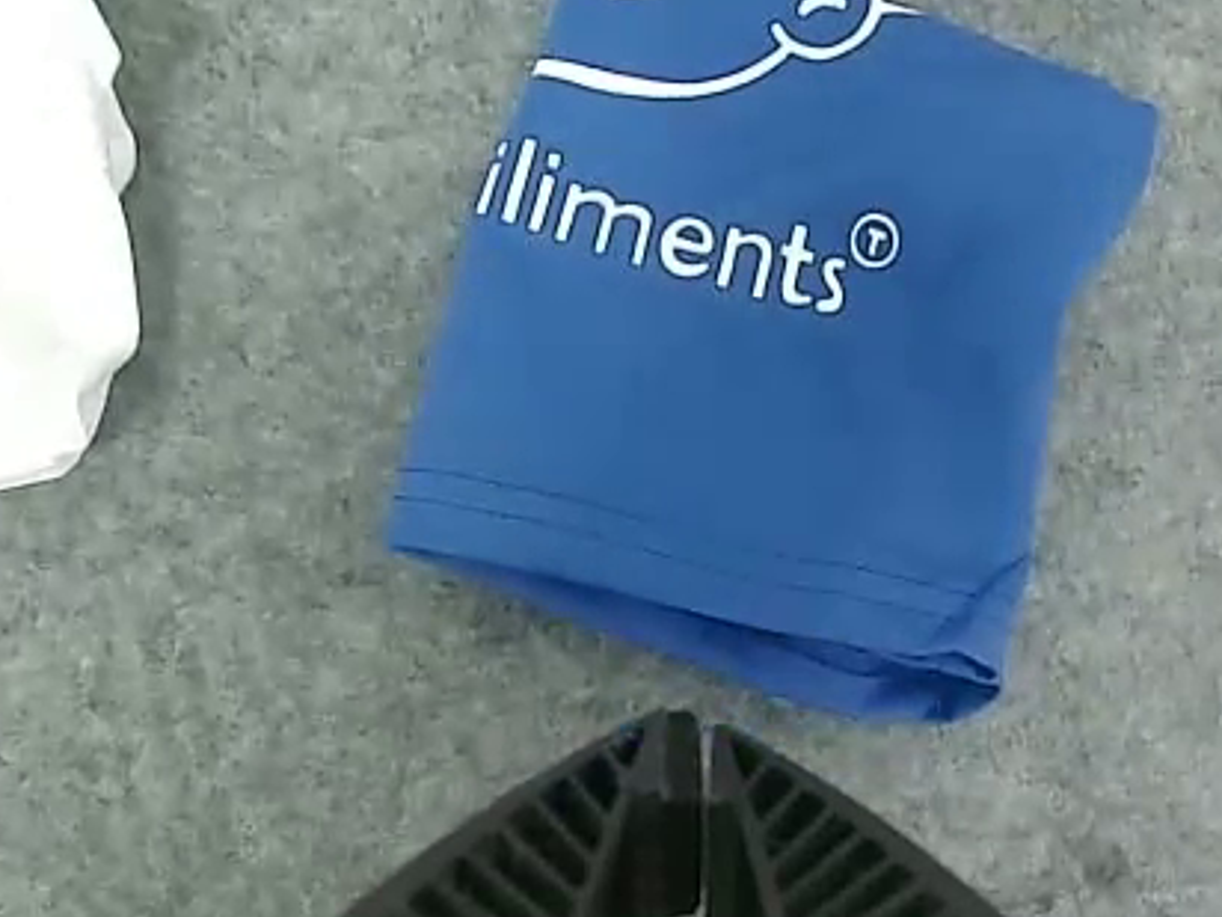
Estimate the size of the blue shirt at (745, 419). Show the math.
True size ≈ 15.4 cm
Endpoints: (661, 647), (898, 7)
Size in pixels = √((898 - 661)² + (647 - 7)²) = 682 px
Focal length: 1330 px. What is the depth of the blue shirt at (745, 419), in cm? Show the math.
Distance = focal length · true size / size in pixels = 1330 · 15.4 / 682 = 30.0 cm
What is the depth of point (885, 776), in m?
0.31
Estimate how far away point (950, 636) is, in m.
0.29
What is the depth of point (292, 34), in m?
0.29
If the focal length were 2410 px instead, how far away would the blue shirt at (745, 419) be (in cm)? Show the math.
Distance = focal length · true size / size in pixels = 2410 · 15.4 / 682 = 54.4 cm
